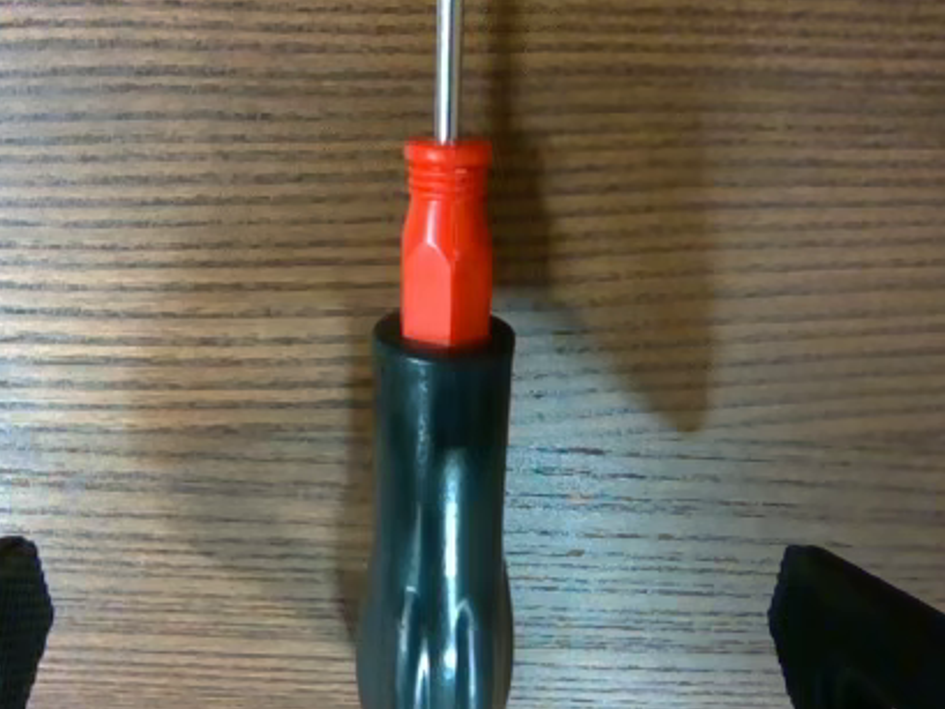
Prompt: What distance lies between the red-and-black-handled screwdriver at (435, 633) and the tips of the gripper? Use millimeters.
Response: 11 millimeters

